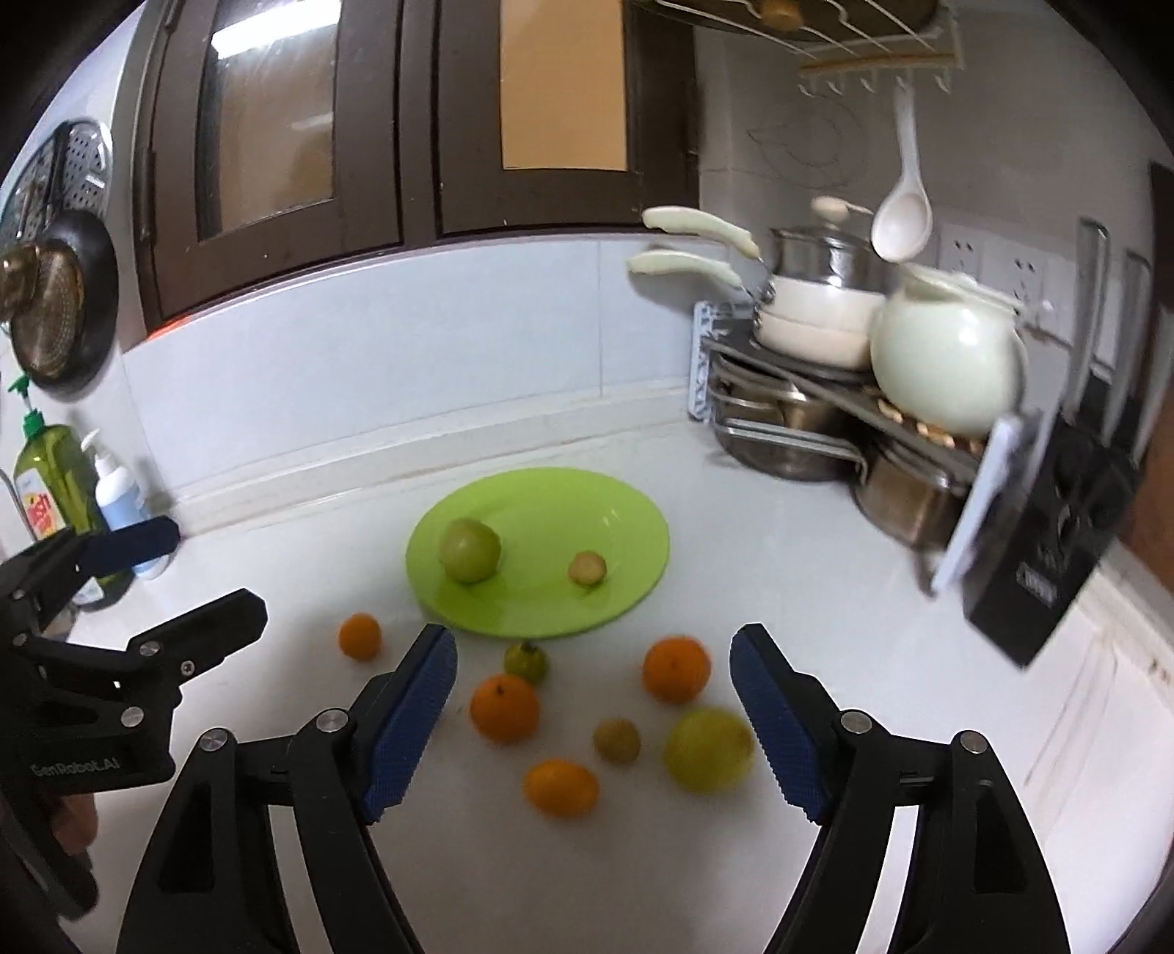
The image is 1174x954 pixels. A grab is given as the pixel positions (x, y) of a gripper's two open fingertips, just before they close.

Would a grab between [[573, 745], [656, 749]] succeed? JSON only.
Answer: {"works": true}

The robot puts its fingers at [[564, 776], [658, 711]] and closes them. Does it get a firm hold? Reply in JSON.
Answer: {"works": false, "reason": "blocked"}

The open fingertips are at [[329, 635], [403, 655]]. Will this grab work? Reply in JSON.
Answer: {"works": true}

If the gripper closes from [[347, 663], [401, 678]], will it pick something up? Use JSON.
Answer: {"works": false, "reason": "finger_hits_object"}

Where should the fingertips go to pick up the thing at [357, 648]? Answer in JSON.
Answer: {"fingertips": [[333, 662], [396, 627]]}

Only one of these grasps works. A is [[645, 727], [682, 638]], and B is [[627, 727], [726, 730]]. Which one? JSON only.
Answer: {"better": "A", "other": "misses"}

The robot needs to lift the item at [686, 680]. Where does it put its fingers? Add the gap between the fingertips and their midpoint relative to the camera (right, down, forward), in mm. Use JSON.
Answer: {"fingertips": [[625, 673], [722, 691]], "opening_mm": 63, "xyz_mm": [50, 111, 264]}

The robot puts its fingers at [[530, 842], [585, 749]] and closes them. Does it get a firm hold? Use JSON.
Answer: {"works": true}

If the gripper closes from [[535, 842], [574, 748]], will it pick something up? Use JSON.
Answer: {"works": true}

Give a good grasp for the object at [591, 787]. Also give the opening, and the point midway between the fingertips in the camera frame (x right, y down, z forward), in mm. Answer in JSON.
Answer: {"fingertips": [[546, 836], [577, 757]], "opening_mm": 51, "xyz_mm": [-17, 155, 204]}

